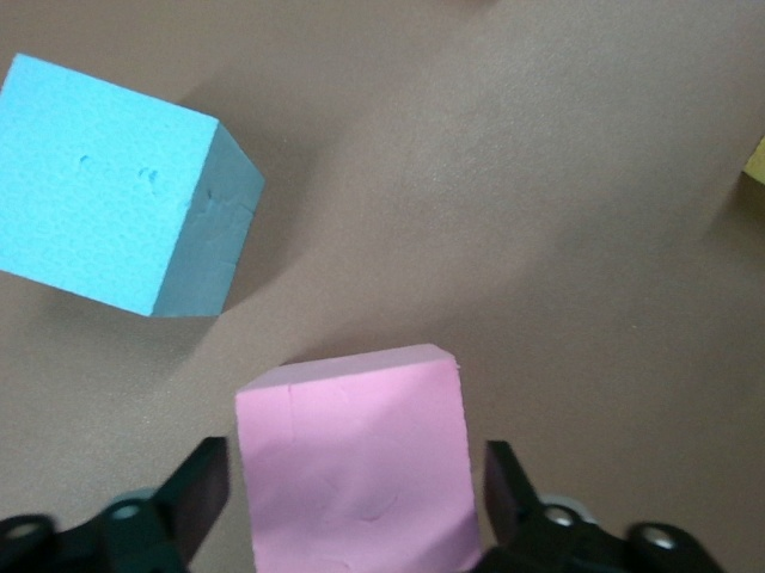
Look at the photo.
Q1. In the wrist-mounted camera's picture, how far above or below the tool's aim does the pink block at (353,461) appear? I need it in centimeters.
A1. 1.8 centimeters up relative to the gripper axis.

